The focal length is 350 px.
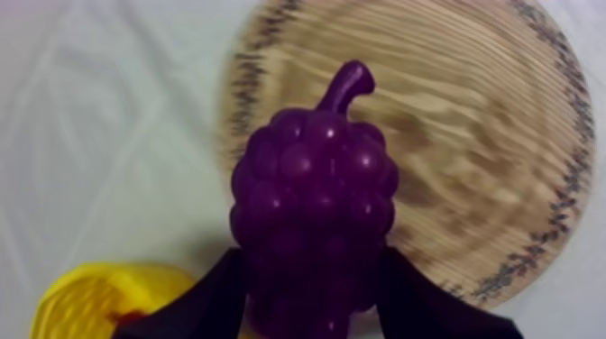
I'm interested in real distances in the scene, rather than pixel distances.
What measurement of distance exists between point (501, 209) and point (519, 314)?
3.91 inches

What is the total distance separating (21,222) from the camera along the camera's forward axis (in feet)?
1.26

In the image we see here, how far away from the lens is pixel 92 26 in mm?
371

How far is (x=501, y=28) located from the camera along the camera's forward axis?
26.9 centimetres

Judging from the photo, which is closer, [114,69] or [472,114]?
[472,114]

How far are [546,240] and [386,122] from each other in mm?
182

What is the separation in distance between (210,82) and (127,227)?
0.18 metres

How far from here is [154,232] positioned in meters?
0.33

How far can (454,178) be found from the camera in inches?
10.94

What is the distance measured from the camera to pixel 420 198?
28.3 cm

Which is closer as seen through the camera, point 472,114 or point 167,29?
point 472,114

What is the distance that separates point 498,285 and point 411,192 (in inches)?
4.56

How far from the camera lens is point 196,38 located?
0.34m

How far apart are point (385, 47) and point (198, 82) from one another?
0.605 feet

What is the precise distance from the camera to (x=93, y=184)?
1.160 ft

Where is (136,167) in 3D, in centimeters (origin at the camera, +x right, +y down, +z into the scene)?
(-17.5, -0.6, 33.9)

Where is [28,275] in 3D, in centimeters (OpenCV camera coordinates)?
(-40.3, 15.2, 37.9)

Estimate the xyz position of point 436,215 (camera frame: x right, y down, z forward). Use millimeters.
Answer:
(113, 37, 279)

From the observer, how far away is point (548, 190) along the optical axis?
25.2cm

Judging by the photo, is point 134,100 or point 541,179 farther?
point 134,100

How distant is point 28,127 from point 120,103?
0.649 ft
